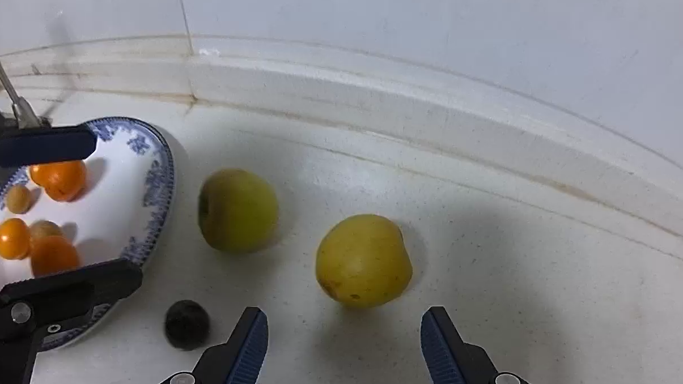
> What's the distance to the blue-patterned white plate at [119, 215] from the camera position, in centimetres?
Approximately 21.0 centimetres.
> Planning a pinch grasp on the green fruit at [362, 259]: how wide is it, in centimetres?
Approximately 4.5 centimetres.
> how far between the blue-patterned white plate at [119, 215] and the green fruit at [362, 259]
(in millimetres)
Approximately 174 millimetres.
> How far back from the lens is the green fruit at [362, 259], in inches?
Approximately 6.3 inches.
